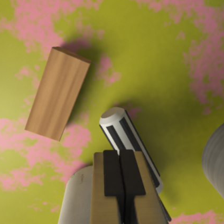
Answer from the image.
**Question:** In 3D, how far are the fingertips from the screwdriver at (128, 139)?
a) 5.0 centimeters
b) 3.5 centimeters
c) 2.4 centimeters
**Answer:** c

